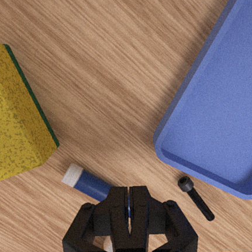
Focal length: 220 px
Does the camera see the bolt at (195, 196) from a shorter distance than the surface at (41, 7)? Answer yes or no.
no
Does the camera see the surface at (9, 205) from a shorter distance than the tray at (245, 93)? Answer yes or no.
no
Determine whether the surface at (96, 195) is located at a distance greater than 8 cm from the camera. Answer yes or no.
yes
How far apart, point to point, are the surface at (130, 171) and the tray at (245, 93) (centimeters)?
Around 11 cm, point to point.
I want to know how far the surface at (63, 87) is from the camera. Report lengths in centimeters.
Somewhere near 17 cm.
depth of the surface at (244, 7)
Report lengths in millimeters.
I'd say 150 mm.
